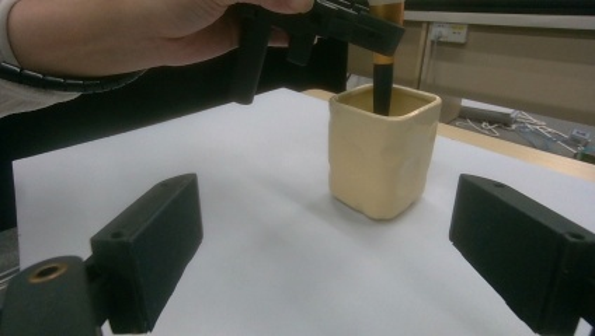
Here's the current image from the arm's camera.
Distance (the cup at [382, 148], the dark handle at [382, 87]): 0.06 m
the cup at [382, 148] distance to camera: 0.25 m
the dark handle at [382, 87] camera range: 0.27 m
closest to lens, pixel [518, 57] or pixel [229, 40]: pixel [229, 40]
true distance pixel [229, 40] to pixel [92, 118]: 0.57 m
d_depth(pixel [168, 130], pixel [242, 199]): 0.17 m
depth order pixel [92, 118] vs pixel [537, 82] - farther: pixel [537, 82]
